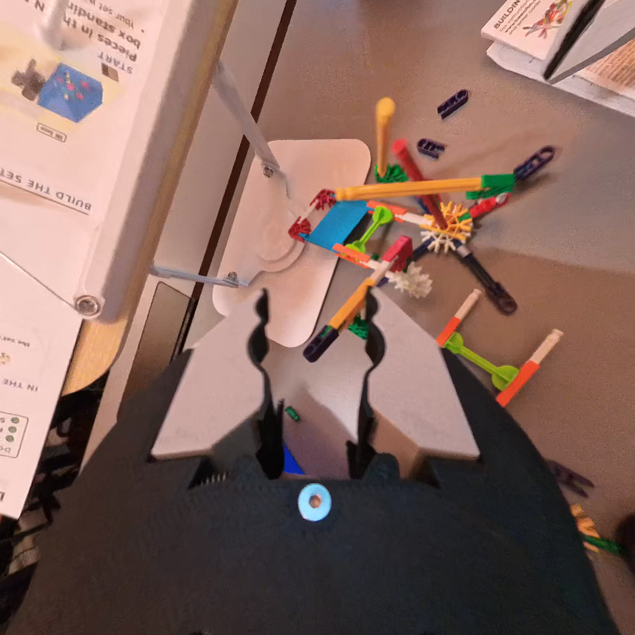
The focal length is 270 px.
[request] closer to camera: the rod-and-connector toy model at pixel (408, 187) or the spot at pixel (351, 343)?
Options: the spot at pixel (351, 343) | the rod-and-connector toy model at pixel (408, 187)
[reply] the rod-and-connector toy model at pixel (408, 187)
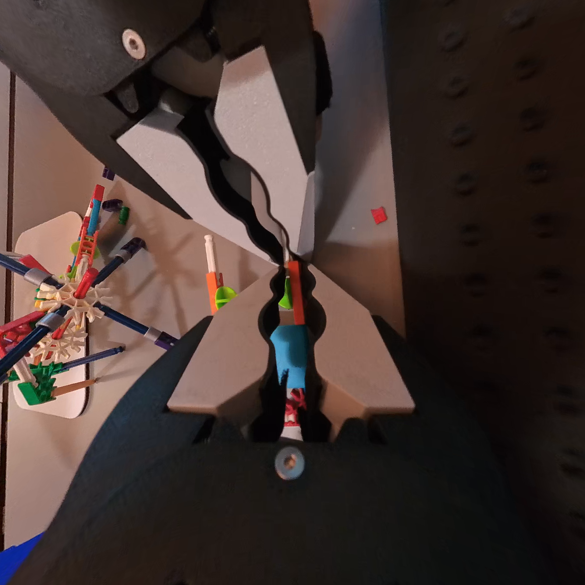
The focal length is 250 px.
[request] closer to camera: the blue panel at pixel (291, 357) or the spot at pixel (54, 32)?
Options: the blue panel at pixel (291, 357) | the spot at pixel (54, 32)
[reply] the spot at pixel (54, 32)
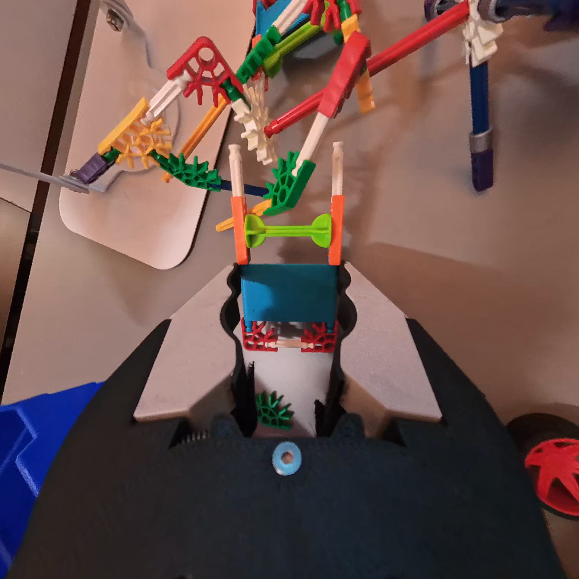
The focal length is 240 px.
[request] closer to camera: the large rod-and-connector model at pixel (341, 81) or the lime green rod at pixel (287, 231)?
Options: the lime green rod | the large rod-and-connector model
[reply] the large rod-and-connector model
